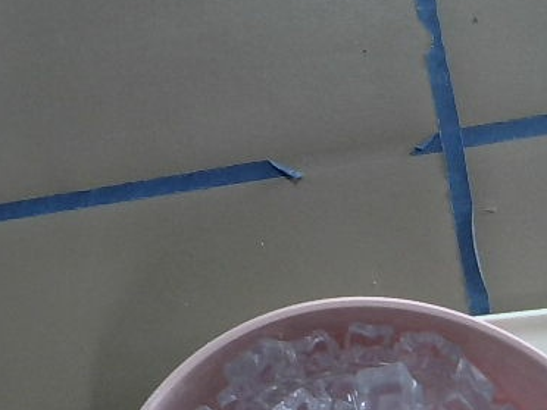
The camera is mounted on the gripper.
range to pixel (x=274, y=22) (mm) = 363
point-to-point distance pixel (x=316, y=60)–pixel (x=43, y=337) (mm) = 208
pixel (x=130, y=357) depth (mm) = 354
